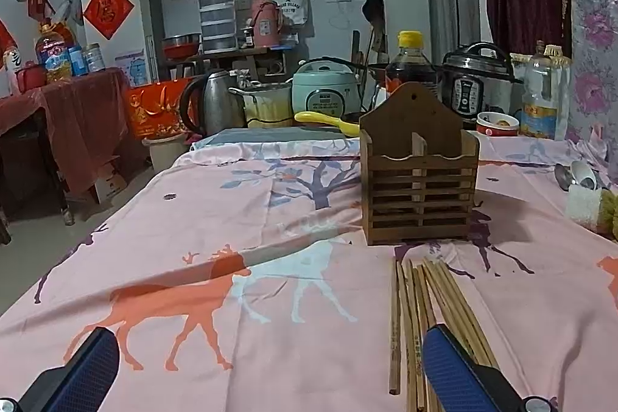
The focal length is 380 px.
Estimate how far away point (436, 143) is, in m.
0.455
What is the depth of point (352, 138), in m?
0.841
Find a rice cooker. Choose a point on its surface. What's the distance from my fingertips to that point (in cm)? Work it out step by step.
Where the fingertips would meet: pixel (272, 322), depth ~ 13.1 cm
Rice cooker: pixel (323, 86), depth ~ 105.2 cm
Forward = object depth - fingertip depth = 105.2 - 13.1 = 92.1 cm
Right of the fingertips ~ 15.1 cm
Down from the fingertips ~ -44.6 cm
Distance = sqrt(forward**2 + right**2 + down**2) = sqrt(92.1**2 + 15.1**2 + (-44.6)**2) = 103.4 cm
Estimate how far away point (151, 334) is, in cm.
35.1
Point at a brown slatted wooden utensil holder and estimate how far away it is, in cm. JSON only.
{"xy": [417, 151], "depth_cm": 42.5}
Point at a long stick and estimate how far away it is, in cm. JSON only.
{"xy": [394, 292], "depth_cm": 37.6}
